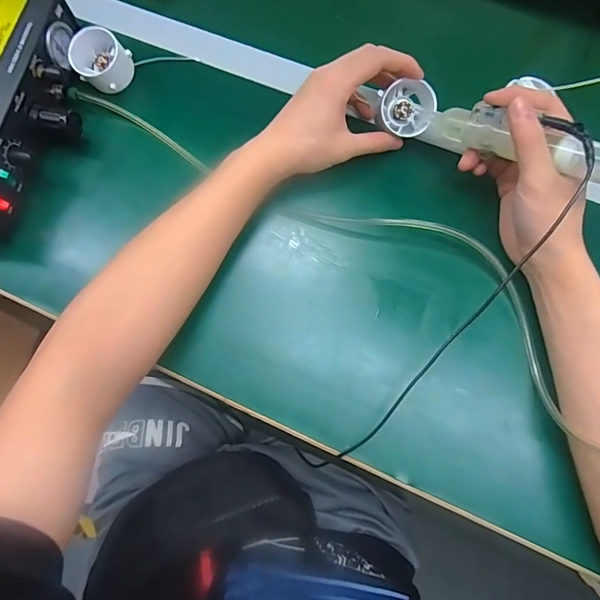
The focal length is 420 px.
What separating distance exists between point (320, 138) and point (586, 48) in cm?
46.6

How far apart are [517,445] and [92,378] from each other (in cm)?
33.2

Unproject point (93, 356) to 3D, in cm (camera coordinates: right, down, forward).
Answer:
(-14.8, 4.0, 30.1)

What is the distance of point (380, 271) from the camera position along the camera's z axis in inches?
15.21

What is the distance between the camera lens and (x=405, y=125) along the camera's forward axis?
39.8cm

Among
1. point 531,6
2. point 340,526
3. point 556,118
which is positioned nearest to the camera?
point 556,118

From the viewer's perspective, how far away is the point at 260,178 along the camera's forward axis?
1.133 feet

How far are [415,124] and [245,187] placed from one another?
18.7 centimetres

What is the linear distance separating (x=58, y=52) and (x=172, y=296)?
0.914 feet

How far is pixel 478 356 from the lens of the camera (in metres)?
0.358

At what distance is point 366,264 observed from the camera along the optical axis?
0.388m

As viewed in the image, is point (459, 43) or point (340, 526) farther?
point (459, 43)

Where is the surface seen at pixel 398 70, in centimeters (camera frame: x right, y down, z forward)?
(8.5, -19.8, 34.7)

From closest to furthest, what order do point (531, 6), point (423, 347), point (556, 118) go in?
point (556, 118), point (423, 347), point (531, 6)

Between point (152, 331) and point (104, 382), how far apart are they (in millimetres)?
49

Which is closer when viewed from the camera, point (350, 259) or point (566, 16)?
point (350, 259)

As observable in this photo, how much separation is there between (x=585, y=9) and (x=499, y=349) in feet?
1.637

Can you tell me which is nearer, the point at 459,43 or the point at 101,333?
the point at 101,333

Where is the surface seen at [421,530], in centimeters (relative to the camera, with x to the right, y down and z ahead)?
(15.7, 29.5, 55.7)

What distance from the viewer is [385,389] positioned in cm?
35.4

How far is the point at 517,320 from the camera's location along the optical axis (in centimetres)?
35.5

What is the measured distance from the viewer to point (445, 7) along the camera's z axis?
0.567m

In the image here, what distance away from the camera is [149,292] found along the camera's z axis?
323 mm
